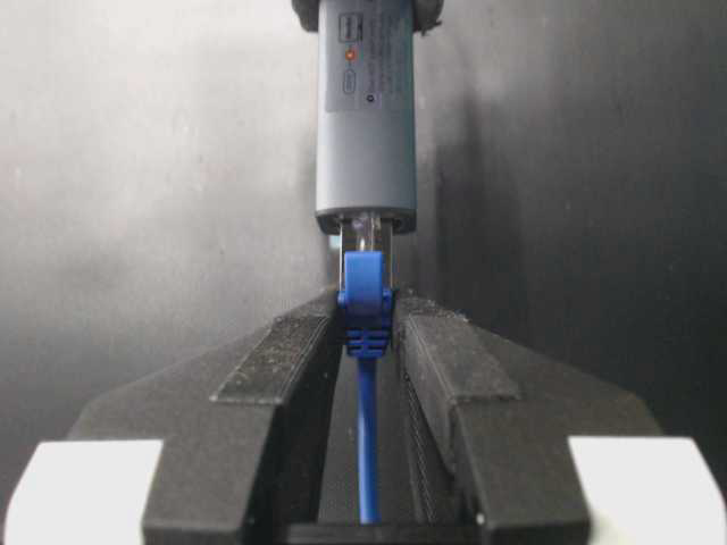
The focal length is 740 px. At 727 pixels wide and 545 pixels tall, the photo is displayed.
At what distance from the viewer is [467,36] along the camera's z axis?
0.26m

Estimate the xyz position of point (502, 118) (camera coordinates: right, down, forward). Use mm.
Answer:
(49, -56, 252)

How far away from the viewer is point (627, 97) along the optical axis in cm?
25.0

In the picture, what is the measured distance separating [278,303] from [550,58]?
0.418ft

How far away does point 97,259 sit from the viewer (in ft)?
0.81

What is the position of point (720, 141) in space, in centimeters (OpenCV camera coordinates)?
(11.9, -4.6, 24.2)

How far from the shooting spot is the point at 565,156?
0.804 ft

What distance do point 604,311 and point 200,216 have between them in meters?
0.14

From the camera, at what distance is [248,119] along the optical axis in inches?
10.24

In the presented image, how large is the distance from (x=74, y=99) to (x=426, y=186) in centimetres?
13.3

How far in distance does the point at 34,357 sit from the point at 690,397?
0.665 ft

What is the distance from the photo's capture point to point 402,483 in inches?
8.45

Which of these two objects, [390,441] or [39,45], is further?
[39,45]

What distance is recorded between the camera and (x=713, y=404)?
0.705 ft

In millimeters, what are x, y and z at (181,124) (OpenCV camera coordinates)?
(-63, -56, 262)

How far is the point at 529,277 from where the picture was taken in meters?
0.23

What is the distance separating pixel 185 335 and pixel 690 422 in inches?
6.09

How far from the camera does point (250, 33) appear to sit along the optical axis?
0.27 m

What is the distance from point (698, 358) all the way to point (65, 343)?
197 mm
